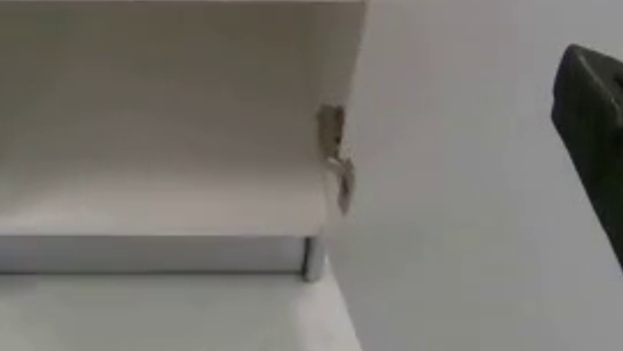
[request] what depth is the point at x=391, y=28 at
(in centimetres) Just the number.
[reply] 55
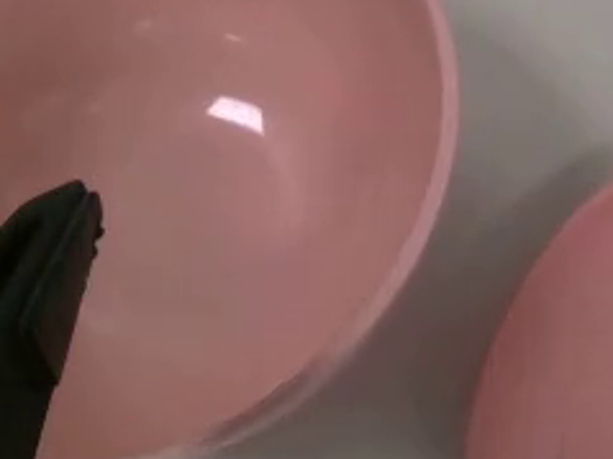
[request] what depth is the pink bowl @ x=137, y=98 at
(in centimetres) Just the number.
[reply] 25
